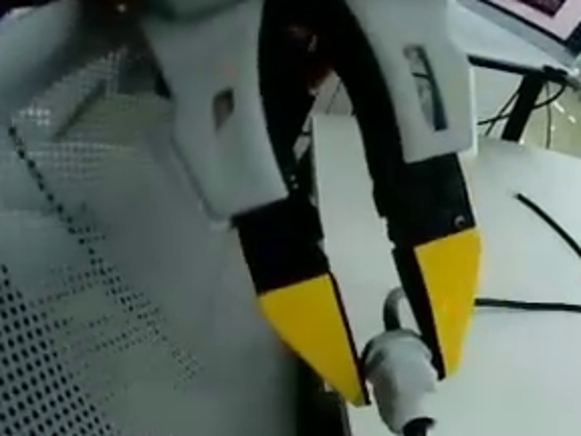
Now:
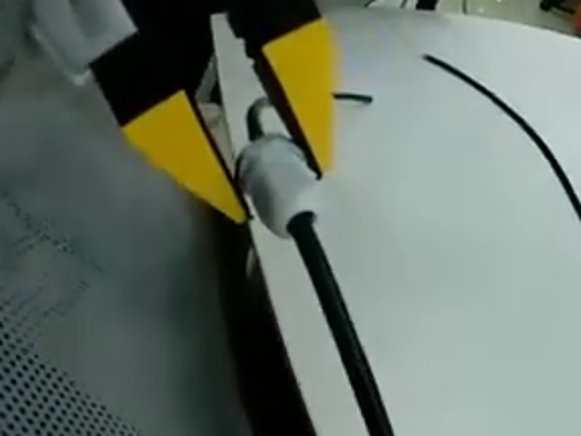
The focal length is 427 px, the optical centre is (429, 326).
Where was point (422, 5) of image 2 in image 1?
[508, 134]
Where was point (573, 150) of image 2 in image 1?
out of view
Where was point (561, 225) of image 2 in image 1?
out of view
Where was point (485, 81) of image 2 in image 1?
[563, 223]
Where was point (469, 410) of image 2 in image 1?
out of view
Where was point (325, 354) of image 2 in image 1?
out of view
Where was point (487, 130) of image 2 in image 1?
[562, 276]
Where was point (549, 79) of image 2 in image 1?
out of view
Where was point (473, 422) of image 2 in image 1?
out of view
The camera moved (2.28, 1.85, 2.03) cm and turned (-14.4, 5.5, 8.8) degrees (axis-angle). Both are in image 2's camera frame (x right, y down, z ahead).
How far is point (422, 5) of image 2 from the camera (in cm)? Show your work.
Same point in image 1: (508, 134)
Lens distortion: too large to triangulate
Depth ~ 59.8 cm
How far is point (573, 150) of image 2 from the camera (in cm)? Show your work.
Same point in image 1: out of view, so can't triangulate
Depth ~ 40.9 cm
